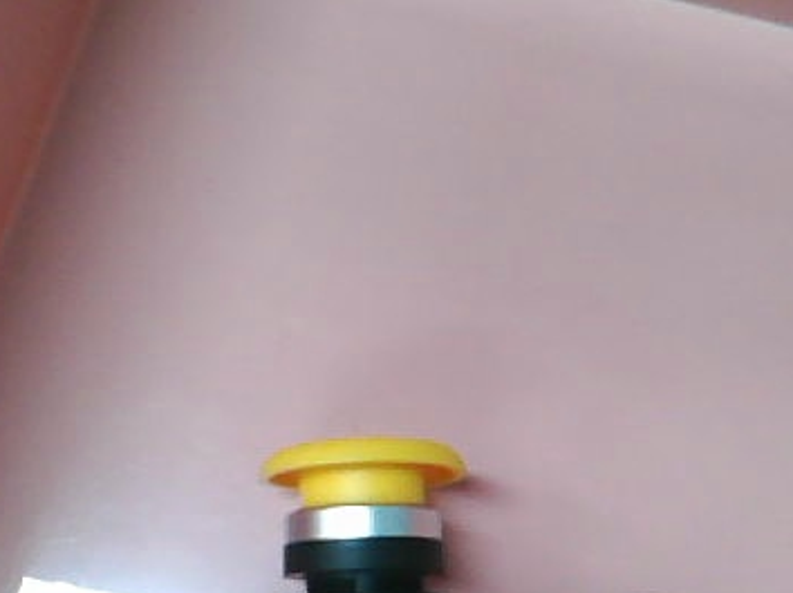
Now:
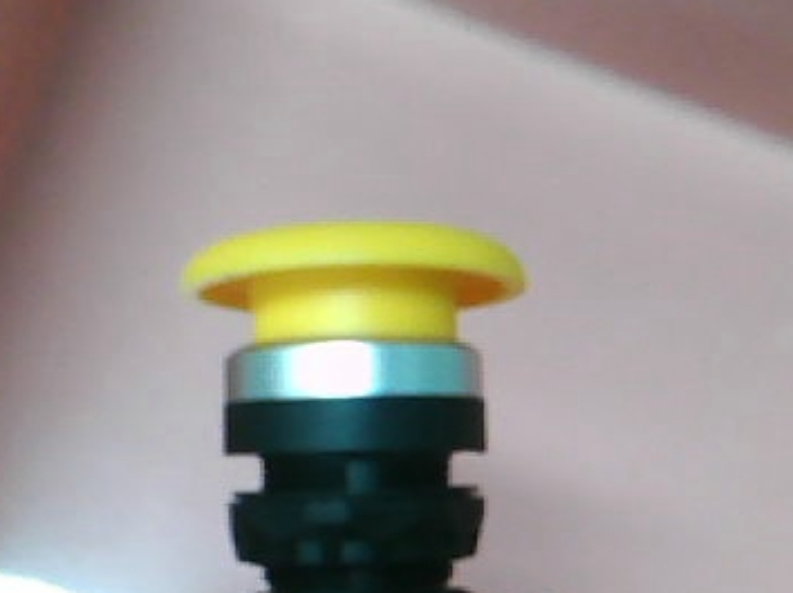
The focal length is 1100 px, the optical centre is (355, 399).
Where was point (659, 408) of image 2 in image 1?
[696, 227]
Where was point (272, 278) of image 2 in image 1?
moved
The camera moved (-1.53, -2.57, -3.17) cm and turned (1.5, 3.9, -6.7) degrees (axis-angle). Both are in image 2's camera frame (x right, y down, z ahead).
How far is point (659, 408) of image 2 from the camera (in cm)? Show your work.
Same point in image 1: (696, 227)
Lens distortion: small
Corrected for the turn = (696, 227) rotated by (-1.5, -3.9, 6.7) degrees = (630, 295)
Parallax in y = 295 - 408 = -113 px
Pixels from centre = 295 - 399 = -104 px
Depth = (focal length * move down - pixels from centre * move ahead) / parallax = (1100 * (-2.57) - (-104) * (-3.17)) / (-113) = (-2827 - 329.68) / (-113) = -3156.68 / (-113) = 27.9 cm
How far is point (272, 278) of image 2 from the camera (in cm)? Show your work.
Same point in image 1: it moved, so can't triangulate
Depth by eye ~ 10.8 cm
